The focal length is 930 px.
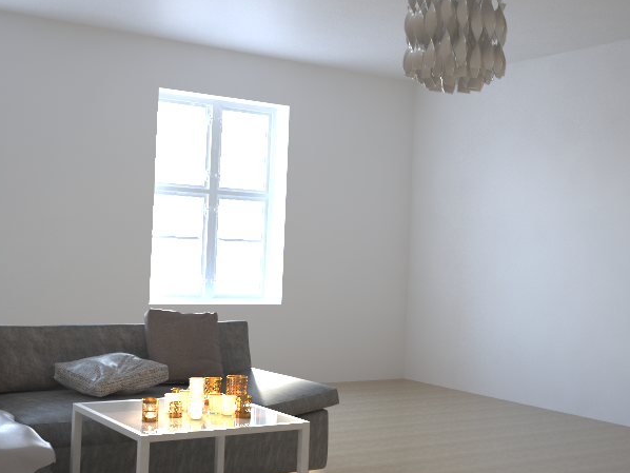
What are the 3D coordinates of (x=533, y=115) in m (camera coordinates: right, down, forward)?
(1.77, -0.98, 7.49)

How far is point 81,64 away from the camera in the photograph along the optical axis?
23.2 ft

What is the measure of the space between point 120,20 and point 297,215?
7.42 ft

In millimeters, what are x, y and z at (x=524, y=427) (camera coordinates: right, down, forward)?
(1444, 1316, 6416)

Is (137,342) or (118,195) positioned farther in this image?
(118,195)

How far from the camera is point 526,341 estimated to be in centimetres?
746

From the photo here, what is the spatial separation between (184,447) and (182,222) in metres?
3.83

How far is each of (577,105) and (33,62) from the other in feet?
13.4

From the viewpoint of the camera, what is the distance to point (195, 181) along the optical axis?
7864mm

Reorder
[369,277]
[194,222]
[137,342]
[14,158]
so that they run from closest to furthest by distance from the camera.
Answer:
[137,342]
[14,158]
[194,222]
[369,277]

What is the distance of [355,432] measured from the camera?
237 inches

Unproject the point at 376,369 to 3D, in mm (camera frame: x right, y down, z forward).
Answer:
(568, 1220, 8583)

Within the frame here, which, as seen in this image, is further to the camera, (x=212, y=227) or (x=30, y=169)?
(x=212, y=227)

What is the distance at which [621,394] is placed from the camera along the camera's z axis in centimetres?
665

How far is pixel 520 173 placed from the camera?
758 cm

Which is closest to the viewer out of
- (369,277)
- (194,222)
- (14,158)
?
(14,158)

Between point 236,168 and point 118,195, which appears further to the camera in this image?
point 236,168

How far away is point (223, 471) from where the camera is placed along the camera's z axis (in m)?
4.26

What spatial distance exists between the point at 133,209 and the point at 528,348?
3311 mm

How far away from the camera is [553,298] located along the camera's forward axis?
285 inches

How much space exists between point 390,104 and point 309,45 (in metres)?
1.46

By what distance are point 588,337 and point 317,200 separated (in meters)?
2.63

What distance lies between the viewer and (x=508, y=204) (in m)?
7.69
